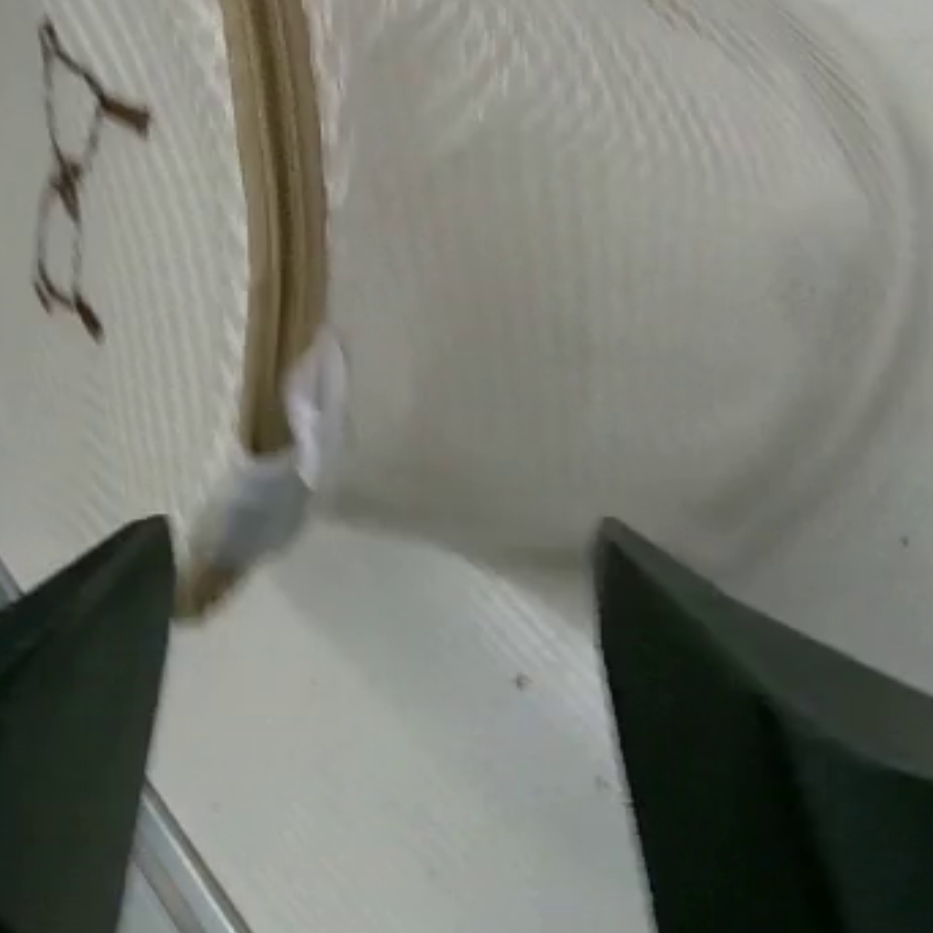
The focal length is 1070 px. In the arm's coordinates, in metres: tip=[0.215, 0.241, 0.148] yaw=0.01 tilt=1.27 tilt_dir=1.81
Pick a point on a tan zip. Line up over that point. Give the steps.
Tan zip: at (276, 115)
Going straight down, the gripper lands at: (726, 601)
Error right in the image ≈ 0.009 m (as if seen from straight overhead; perspective puts the point's pixel left of the landing spot)
Error up in the image ≈ 0.044 m
Image right, in the arm's axes = (cos(yaw), sin(yaw)) = (cos(0.01), sin(0.01)) = (1.000, 0.010)
Image up, in the arm's axes = (-sin(yaw), cos(yaw)) = (-0.010, 1.000)
Move = error right × image right + error up × image up = 0.009 × (1.000, 0.010) + 0.044 × (-0.010, 1.000) = (0.009, 0.044) m
Goal = tip + move = (0.215, 0.241) + (0.009, 0.044) = (0.224, 0.285) m
Distance to move = √(0.009² + 0.044²) = 0.045 m
Lined up already (within 0.02 m)? 0.045 ≥ 0.02, so no
